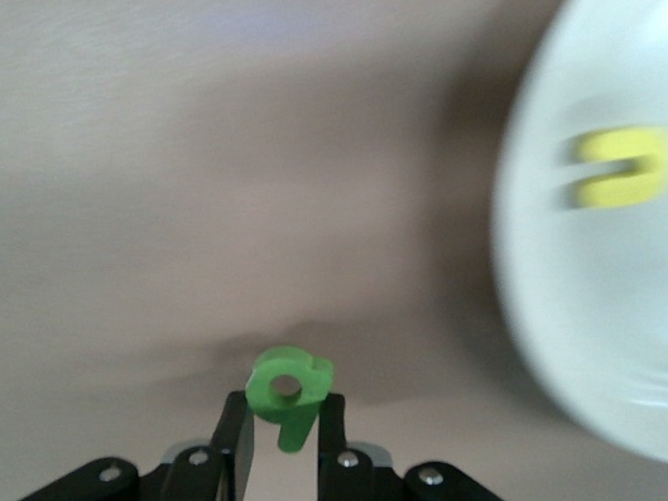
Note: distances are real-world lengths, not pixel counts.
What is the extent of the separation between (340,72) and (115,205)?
0.083 metres

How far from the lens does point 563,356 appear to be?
0.544 ft

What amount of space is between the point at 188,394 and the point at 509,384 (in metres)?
0.121

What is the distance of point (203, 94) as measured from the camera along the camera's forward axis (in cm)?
14.5

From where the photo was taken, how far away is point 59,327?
0.170m

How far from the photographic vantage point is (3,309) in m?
0.167

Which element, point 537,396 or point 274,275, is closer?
point 274,275

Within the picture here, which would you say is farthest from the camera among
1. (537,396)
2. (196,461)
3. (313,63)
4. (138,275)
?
(537,396)

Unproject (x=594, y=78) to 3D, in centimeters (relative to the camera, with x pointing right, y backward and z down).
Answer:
(7.6, -14.4, -5.0)

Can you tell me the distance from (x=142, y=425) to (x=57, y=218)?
3.34 inches

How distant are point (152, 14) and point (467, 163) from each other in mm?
104

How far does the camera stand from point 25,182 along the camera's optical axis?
0.152 meters

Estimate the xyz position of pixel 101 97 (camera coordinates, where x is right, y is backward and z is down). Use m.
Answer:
(-0.070, -0.144, -0.046)

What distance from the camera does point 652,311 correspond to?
0.172m

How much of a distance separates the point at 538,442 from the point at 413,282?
89 millimetres

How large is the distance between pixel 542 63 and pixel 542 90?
0.010 meters

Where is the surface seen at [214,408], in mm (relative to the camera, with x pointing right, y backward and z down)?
(-46, -184, 60)

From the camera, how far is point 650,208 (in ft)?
0.524

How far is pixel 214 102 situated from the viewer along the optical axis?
0.146 metres

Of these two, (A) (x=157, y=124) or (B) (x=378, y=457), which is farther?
(B) (x=378, y=457)

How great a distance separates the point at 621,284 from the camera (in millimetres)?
168

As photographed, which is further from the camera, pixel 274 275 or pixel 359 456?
pixel 274 275

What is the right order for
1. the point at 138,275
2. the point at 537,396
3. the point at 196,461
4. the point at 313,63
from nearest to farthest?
the point at 196,461 → the point at 313,63 → the point at 138,275 → the point at 537,396
